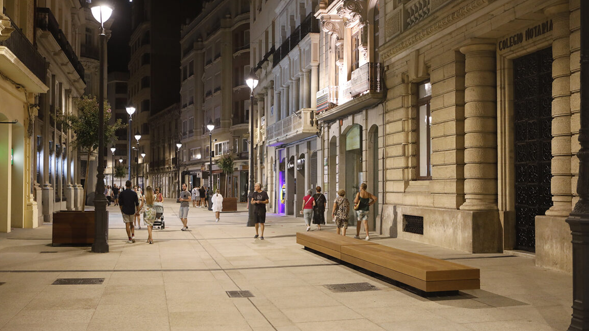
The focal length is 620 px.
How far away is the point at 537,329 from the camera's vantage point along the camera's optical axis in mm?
7132

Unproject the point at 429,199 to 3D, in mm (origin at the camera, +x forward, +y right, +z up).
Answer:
(17604, 3853, -958)

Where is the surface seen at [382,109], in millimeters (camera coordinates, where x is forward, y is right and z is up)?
(21289, 3033, 1918)

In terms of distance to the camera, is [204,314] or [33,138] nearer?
[204,314]

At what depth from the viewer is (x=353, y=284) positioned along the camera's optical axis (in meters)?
10.5

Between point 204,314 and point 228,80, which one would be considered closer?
point 204,314

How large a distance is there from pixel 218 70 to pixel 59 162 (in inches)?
1252

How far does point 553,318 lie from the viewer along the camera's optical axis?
7.69 m

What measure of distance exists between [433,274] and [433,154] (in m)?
8.95

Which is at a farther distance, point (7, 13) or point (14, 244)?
point (7, 13)

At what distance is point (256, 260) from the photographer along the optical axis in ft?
46.0

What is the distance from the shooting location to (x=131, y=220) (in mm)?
18222

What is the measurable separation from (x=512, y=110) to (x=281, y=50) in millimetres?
23722

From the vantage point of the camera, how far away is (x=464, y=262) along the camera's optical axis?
43.1ft

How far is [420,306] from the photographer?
8557 millimetres

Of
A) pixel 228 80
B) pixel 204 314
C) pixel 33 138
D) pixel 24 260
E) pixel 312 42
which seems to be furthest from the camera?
pixel 228 80

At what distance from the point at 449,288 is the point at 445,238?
7.33 m

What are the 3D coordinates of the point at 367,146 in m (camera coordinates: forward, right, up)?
(23.17, 2.72, 0.72)

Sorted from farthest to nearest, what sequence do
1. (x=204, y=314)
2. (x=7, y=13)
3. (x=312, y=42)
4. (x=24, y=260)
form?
(x=312, y=42)
(x=7, y=13)
(x=24, y=260)
(x=204, y=314)

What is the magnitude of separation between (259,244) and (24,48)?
10216mm

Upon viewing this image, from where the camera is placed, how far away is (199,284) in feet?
34.8

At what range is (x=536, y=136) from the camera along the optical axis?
1408 cm

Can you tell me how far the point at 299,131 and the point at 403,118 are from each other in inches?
459
